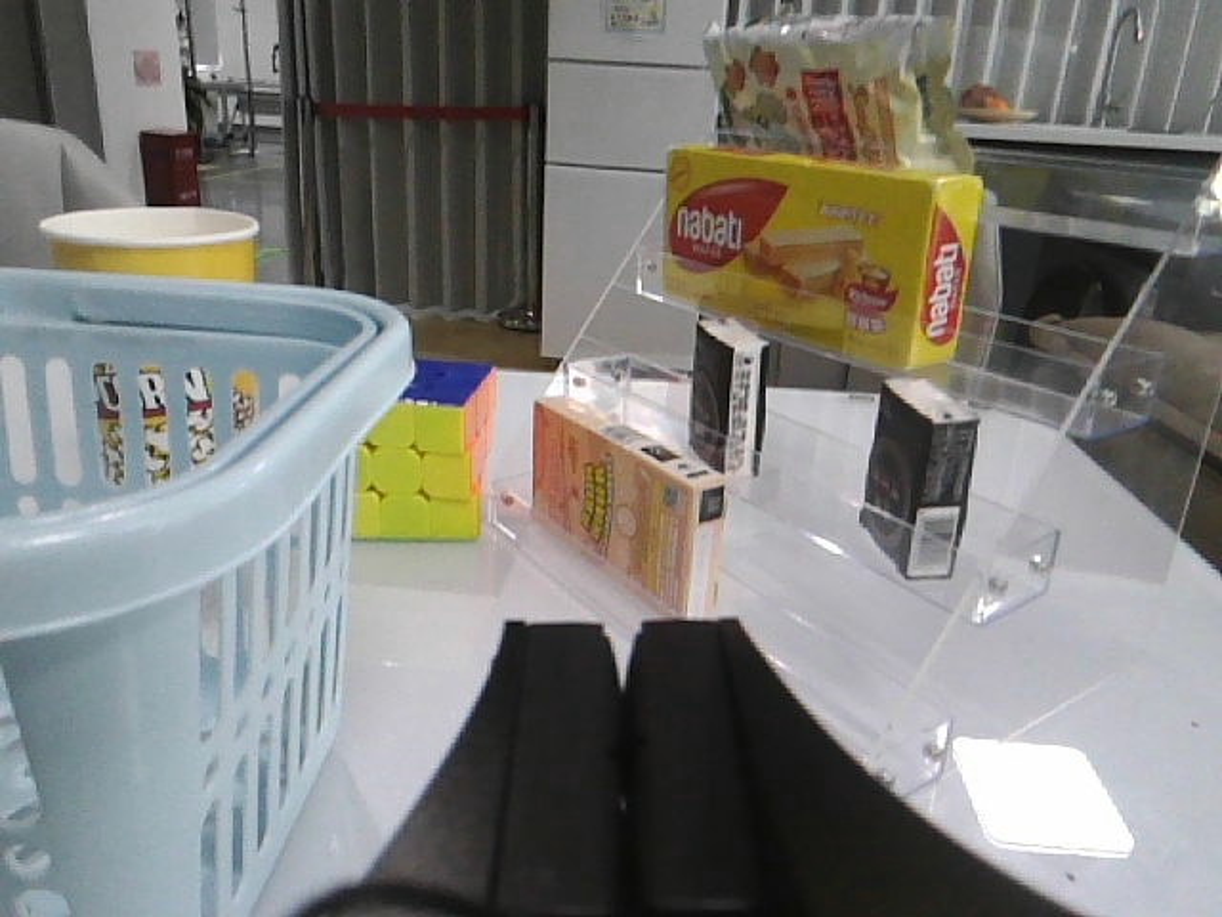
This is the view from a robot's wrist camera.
Judging from the image, the small black-and-white box at (x=919, y=476) is about 8.4 cm long.
The yellow nabati box at (x=842, y=256) is approximately 9.2 cm in width.
Between the colour cube at (x=422, y=463) and the small black-and-white box at (x=919, y=476), the one more in the foreground is the small black-and-white box.
The distance from the camera to the yellow nabati box at (x=842, y=256) comes out to 48.0 cm.
